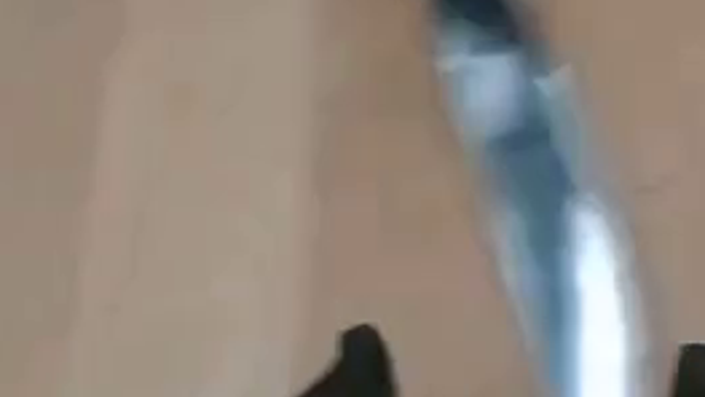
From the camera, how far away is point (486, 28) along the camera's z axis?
0.164 meters

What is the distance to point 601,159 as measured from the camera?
0.147 m

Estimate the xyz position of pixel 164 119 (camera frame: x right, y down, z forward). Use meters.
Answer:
(-0.037, -0.016, 0.184)

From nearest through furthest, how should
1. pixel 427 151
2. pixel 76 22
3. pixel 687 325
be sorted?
pixel 687 325, pixel 427 151, pixel 76 22

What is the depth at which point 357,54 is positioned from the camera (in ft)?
0.568

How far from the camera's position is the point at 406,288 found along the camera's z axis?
0.152 meters

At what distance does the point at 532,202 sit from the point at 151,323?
0.244 ft

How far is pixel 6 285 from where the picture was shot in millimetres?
183

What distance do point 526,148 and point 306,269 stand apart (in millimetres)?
45

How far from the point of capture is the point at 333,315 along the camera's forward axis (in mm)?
155

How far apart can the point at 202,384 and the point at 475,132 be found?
0.219 ft

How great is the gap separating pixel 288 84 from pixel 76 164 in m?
0.048

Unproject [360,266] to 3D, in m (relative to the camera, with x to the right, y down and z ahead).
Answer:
(0.002, 0.012, 0.156)

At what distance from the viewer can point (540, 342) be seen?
0.140 meters

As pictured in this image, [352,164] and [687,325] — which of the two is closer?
[687,325]

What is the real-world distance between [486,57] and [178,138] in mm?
64

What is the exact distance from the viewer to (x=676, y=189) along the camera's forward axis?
0.140 m

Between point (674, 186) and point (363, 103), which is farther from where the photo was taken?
point (363, 103)

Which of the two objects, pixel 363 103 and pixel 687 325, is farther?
pixel 363 103

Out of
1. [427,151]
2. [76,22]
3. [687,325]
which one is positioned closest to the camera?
[687,325]

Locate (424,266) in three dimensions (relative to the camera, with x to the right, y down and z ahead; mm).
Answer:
(13, 12, 152)

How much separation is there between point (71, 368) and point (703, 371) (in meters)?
0.121

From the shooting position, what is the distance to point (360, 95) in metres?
0.169
